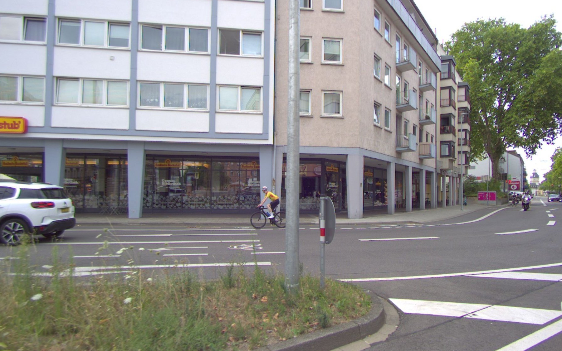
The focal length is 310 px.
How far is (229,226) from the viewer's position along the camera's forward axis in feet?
41.1

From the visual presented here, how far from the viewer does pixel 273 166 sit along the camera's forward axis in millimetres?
16142

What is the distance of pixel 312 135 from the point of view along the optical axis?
1651 cm

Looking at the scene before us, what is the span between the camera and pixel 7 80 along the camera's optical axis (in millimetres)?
14745

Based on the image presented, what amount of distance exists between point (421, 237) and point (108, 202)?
640 inches

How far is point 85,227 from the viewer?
32.0 ft

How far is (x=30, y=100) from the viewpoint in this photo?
1475 cm

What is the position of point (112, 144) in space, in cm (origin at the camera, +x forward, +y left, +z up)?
(1540, 849, 151)

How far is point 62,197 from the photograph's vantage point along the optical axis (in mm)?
8308

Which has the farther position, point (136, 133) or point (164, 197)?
point (164, 197)

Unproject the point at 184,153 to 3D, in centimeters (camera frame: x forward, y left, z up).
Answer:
(1866, 586, 129)

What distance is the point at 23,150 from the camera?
1796cm

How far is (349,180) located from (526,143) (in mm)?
57886

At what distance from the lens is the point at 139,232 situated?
10.0m

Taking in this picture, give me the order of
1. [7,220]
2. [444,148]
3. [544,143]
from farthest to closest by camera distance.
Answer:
[544,143], [444,148], [7,220]

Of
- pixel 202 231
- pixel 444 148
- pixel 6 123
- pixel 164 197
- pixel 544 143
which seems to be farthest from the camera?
pixel 544 143

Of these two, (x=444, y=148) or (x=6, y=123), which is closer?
(x=6, y=123)

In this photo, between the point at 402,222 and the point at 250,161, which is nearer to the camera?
the point at 402,222

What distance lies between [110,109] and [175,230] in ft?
25.5

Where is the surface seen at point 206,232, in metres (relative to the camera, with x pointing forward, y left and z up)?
(10.32, 2.51, -1.85)

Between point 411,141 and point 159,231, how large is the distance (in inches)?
684

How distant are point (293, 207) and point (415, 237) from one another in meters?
7.00

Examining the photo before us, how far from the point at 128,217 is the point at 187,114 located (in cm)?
556
